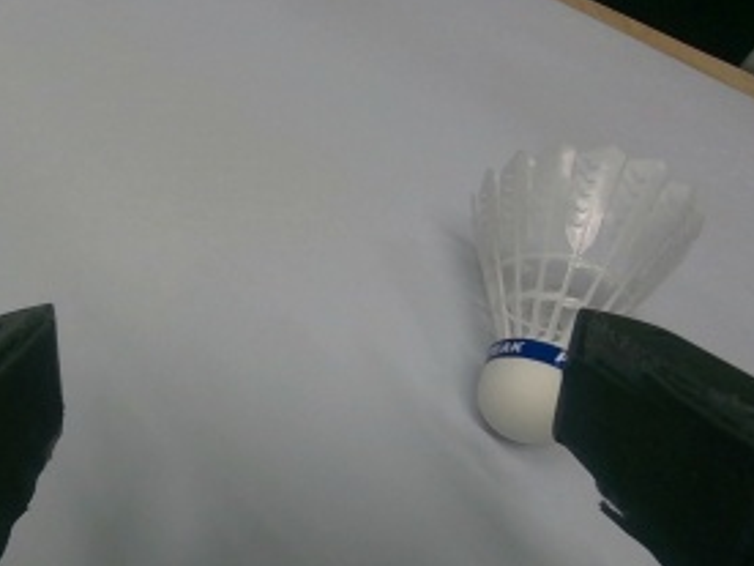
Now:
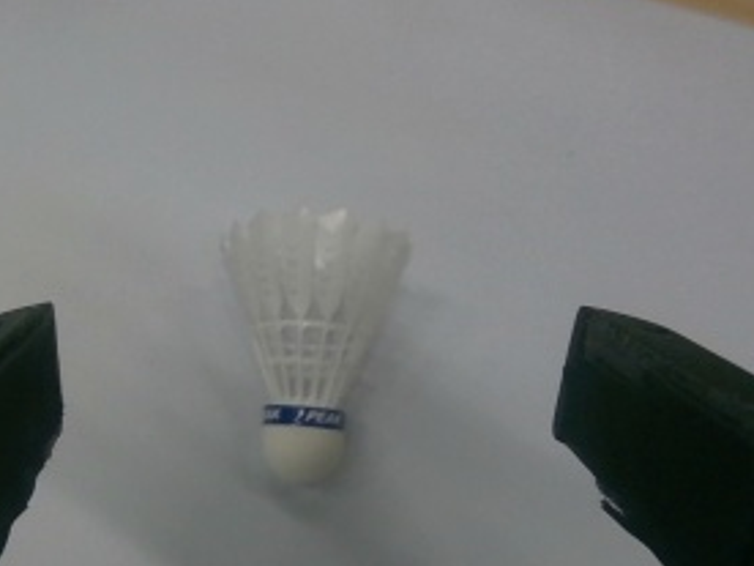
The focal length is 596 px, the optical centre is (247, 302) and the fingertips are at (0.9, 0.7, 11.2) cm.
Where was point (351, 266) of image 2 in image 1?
[613, 203]
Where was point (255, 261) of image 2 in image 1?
[504, 200]
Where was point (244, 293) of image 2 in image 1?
[489, 232]
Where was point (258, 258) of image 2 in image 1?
[507, 197]
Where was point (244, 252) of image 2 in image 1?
[494, 194]
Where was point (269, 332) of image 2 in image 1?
[511, 267]
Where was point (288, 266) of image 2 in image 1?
[537, 201]
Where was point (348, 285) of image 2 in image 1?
[607, 222]
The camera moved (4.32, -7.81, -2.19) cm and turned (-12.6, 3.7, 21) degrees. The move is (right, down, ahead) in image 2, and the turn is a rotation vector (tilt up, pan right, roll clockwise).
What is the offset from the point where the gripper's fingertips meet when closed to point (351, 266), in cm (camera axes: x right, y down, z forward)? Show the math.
Same point in image 1: (613, 203)
Lens distortion: small
With the camera's turn undone = (613, 203) rotated by (12.6, -3.7, -21) degrees = (505, -58)
Parallax in y = -58 − 266 = -324 px
Pixels from centre = -58 − 302 = -360 px
Depth = (focal length × move down − pixels from centre × move ahead) / parallax = (596 × (-7.81) − (-360) × (-2.19)) / (-324) = (-4654.76 − 788.4) / (-324) = -5443.16 / (-324) = 16.8 cm
Right of the camera = (x − centre x) × depth / focal length = (351 − 247) × 16.8 / 596 = 2.9 cm
Down from the camera = (y − centre y) × depth / focal length = (266 − 302) × 16.8 / 596 = -1.0 cm
From the fingertips = (right, down, depth) − fingertips = (2.9, -1.0, 16.8) − (0.9, 0.7, 11.2) = (2.0, -1.7, 5.6) cm
Would closing now pinch that exact spot? no
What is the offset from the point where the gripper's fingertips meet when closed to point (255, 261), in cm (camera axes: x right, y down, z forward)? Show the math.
Same point in image 1: (504, 200)
Lens distortion: small
With the camera's turn undone = (504, 200) rotated by (12.6, -3.7, -21) degrees = (398, -22)
Parallax in y = -22 − 261 = -283 px
Pixels from centre = -22 − 302 = -324 px
Depth = (focal length × move down − pixels from centre × move ahead) / parallax = (596 × (-7.81) − (-324) × (-2.19)) / (-283) = (-4654.76 − 709.56) / (-283) = -5364.32 / (-283) = 19.0 cm
Right of the camera = (x − centre x) × depth / focal length = (255 − 247) × 19.0 / 596 = 0.3 cm
Down from the camera = (y − centre y) × depth / focal length = (261 − 302) × 19.0 / 596 = -1.3 cm
From the fingertips = (right, down, depth) − fingertips = (0.3, -1.3, 19.0) − (0.9, 0.7, 11.2) = (-0.6, -2.0, 7.8) cm
Would closing now pinch that exact spot? no
